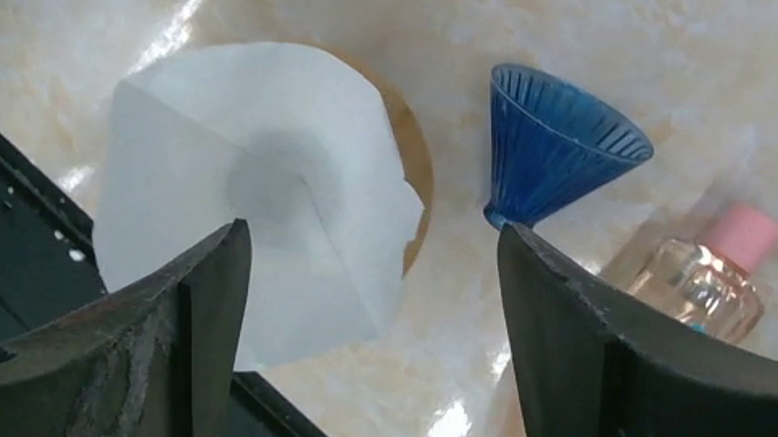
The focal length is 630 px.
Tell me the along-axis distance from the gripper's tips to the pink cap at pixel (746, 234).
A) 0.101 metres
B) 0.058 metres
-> A)
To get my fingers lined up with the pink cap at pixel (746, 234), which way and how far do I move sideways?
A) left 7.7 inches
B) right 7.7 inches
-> B)
